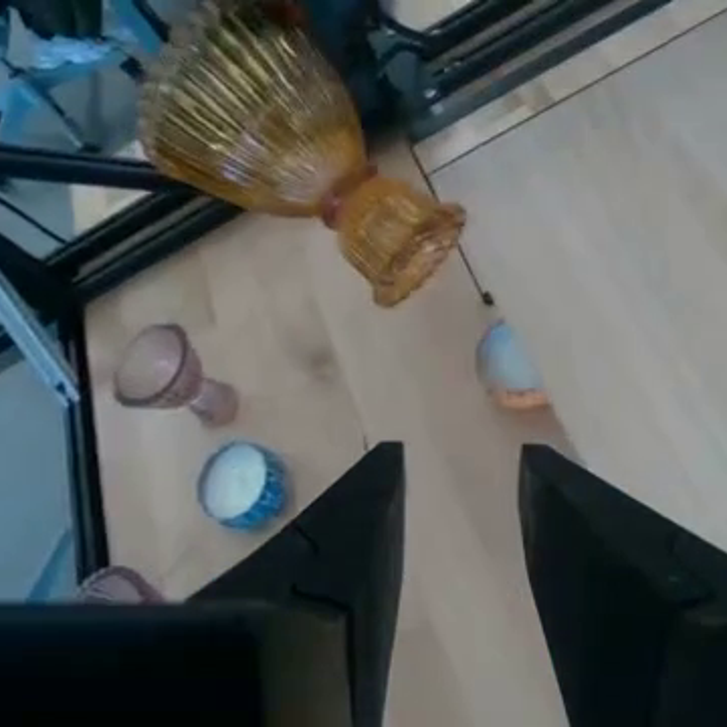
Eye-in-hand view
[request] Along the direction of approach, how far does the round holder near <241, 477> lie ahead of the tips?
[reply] Close to 31.5 cm.
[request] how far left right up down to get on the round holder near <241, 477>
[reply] About 13.0 cm to the left and 18.8 cm down.
